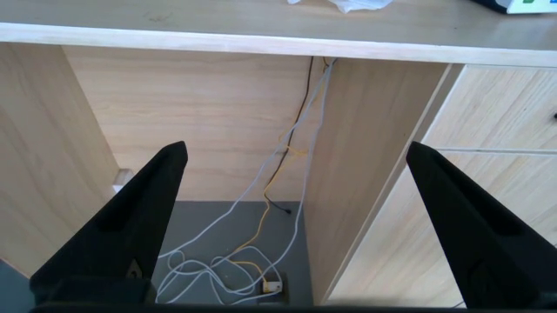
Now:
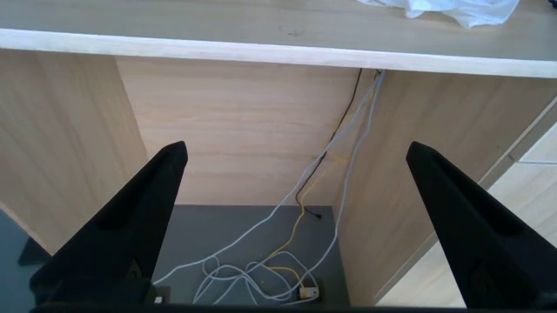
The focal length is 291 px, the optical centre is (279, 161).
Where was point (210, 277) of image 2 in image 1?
[174, 272]
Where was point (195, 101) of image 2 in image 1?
[150, 95]
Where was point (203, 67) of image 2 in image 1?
[153, 61]
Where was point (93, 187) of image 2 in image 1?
[38, 180]
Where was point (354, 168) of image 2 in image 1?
[315, 162]
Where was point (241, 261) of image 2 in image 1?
[206, 255]
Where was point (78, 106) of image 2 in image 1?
[16, 99]
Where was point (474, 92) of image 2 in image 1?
[391, 80]
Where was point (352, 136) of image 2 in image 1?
[312, 129]
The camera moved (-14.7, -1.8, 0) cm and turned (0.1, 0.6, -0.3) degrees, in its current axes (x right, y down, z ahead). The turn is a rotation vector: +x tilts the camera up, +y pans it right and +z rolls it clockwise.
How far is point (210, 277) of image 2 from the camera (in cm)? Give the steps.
Match in image 1: (174, 272)
Lens distortion: small
Corrected for the turn = (174, 272) rotated by (-0.1, -0.6, 0.3) degrees = (170, 272)
Disparity in x = 170 - 210 = -40 px
Pixels from centre = 170 - 279 = -109 px
Depth = (focal length × move right - pixels from centre × move ahead) / disparity = (291 × (-14.7) - (-109) × 0) / (-40) = (-4277.7 - 0) / (-40) = -4277.7 / (-40) = 106.9 cm
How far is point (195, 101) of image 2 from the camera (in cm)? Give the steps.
Match in image 1: (150, 95)
Lens distortion: small
Corrected for the turn = (150, 95) rotated by (-0.1, -0.6, 0.3) degrees = (147, 95)
Disparity in x = 147 - 195 = -48 px
Pixels from centre = 147 - 279 = -132 px
Depth = (focal length × move right - pixels from centre × move ahead) / disparity = (291 × (-14.7) - (-132) × 0) / (-48) = (-4277.7 - 0) / (-48) = -4277.7 / (-48) = 89.1 cm
